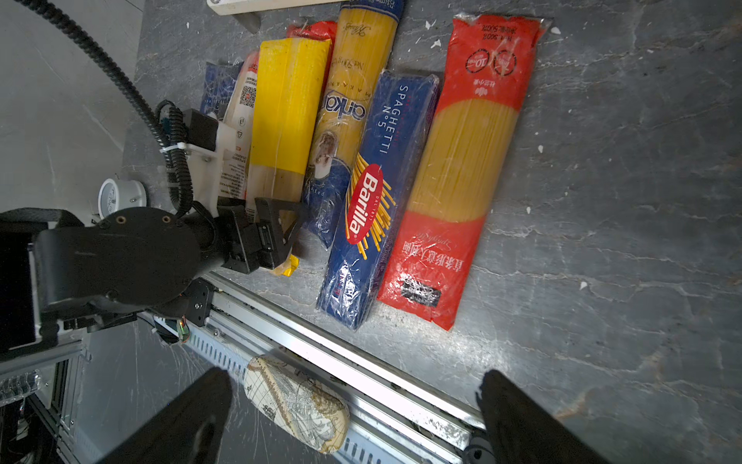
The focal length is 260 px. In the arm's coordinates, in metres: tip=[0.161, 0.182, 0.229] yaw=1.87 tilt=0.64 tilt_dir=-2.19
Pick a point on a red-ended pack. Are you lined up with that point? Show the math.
Red-ended pack: pixel (490, 58)
Spot straight below the gripper: (427, 289)
Error right in the picture ~ 0.060 m
Error up in the picture ~ 0.204 m
Picture right, in the arm's axes = (cos(yaw), sin(yaw)) = (cos(1.87), sin(1.87)) = (-0.295, 0.956)
Picture up, in the arm's axes = (-sin(yaw), cos(yaw)) = (-0.956, -0.295)
Move = error right * picture right + error up * picture up = 0.060 * (-0.295, 0.956) + 0.204 * (-0.956, -0.295) = (-0.213, -0.003) m
Target = tip + move = (0.161, 0.182) + (-0.213, -0.003) = (-0.052, 0.179) m
Distance to move = sqrt((-0.213)**2 + (-0.003)**2) = 0.213 m
Lined up (within 0.02 m)? 0.213 >= 0.02, so no
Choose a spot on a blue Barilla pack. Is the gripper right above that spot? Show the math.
Blue Barilla pack: pixel (405, 97)
Spot straight below the gripper: (427, 289)
Error right in the picture ~ -0.019 m
Error up in the picture ~ 0.186 m
Picture right, in the arm's axes = (cos(yaw), sin(yaw)) = (cos(1.87), sin(1.87)) = (-0.295, 0.956)
Picture up, in the arm's axes = (-sin(yaw), cos(yaw)) = (-0.956, -0.295)
Move = error right * picture right + error up * picture up = -0.019 * (-0.295, 0.956) + 0.186 * (-0.956, -0.295) = (-0.172, -0.073) m
Target = tip + move = (0.161, 0.182) + (-0.172, -0.073) = (-0.011, 0.109) m
Distance to move = sqrt((-0.172)**2 + (-0.073)**2) = 0.187 m
Lined up (within 0.02 m)? 0.187 >= 0.02, so no
